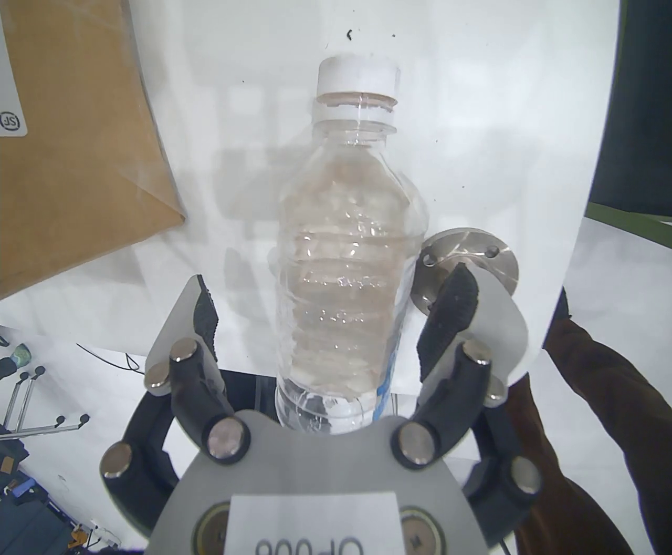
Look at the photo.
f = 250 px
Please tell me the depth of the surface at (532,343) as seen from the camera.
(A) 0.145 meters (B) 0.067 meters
A
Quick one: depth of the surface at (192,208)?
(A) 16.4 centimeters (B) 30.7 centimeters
A
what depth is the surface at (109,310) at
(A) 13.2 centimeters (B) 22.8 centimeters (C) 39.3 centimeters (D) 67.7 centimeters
B
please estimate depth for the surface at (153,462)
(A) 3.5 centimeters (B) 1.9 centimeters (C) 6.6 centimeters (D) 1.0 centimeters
C
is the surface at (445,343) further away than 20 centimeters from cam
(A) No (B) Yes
A
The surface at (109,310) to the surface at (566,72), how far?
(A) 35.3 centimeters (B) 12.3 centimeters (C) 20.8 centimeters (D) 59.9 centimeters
A
